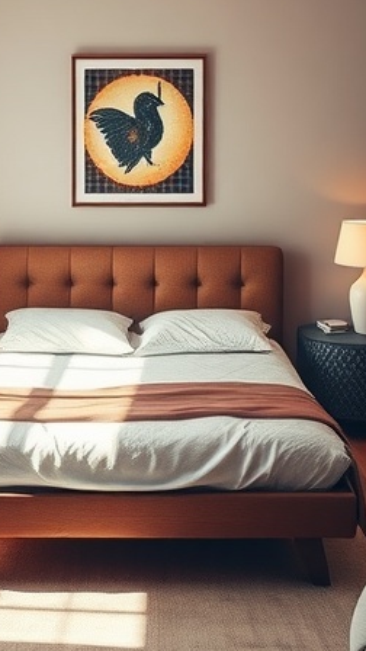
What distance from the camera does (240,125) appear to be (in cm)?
537

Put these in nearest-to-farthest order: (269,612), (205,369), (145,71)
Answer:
(269,612)
(205,369)
(145,71)

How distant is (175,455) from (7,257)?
2137mm

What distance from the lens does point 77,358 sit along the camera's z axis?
183 inches

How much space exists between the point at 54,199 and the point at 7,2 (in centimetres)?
101

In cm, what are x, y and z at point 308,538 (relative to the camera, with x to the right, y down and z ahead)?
(40, 68, 353)

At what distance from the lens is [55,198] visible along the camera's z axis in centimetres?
539

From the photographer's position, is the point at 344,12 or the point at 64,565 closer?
the point at 64,565

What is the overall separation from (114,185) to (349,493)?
7.91 feet

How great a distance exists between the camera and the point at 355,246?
16.8 feet

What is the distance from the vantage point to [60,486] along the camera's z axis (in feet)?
11.4

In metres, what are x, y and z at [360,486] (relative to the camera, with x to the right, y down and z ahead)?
(0.57, 0.51, 3.54)

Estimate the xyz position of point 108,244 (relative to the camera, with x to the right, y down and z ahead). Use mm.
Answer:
(-381, -412, 5433)

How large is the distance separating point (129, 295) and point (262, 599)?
2.19 meters

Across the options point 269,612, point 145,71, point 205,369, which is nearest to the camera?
point 269,612

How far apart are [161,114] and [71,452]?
238cm

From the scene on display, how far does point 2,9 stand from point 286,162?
5.32ft

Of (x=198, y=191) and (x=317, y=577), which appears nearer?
(x=317, y=577)

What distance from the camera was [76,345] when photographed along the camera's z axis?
4.75 m

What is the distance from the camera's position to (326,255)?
549cm

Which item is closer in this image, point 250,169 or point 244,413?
point 244,413

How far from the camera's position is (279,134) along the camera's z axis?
539 cm

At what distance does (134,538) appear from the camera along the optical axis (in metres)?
3.56
